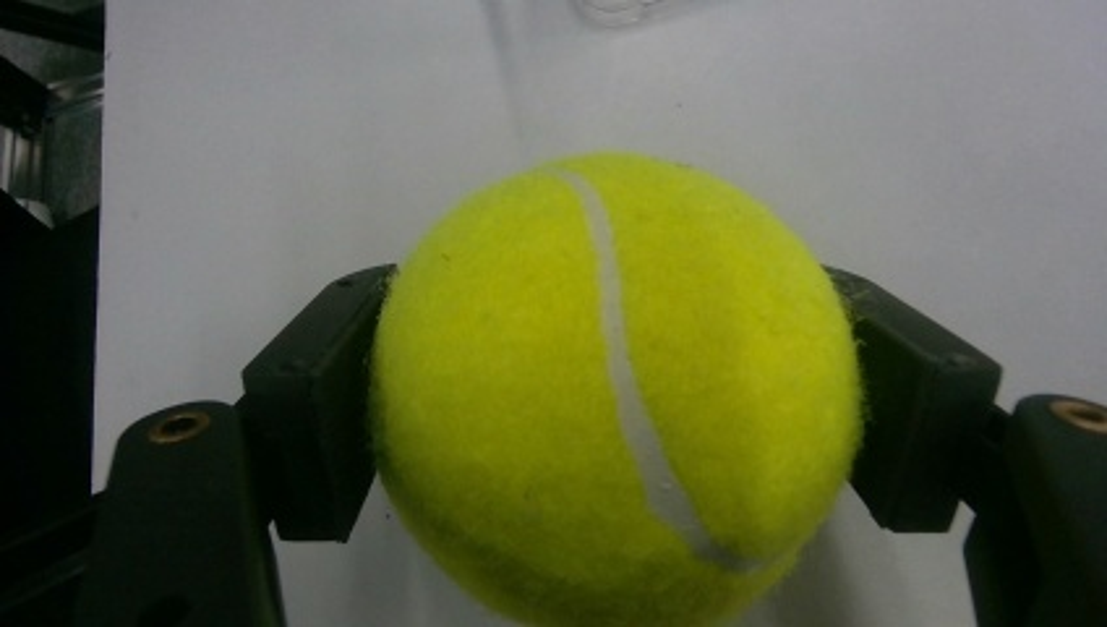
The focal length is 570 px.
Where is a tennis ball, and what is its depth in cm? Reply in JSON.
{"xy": [617, 385], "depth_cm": 6.2}
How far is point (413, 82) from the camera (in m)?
0.151
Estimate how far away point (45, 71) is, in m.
1.124
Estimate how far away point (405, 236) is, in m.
0.138
